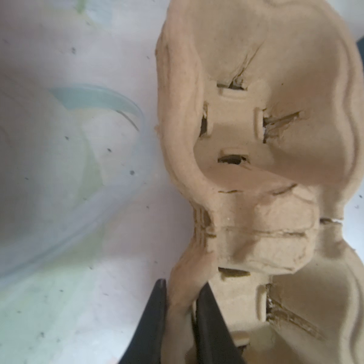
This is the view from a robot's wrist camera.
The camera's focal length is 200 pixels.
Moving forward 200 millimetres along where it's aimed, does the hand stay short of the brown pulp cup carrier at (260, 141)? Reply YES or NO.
NO

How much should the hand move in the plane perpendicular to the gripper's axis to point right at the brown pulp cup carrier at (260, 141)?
right by 52 millimetres, up by 47 millimetres

